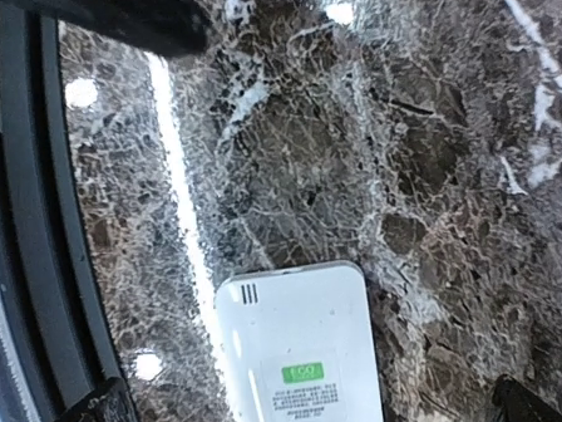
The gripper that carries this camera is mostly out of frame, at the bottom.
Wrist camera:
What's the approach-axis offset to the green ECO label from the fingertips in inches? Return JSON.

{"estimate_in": 1.6}

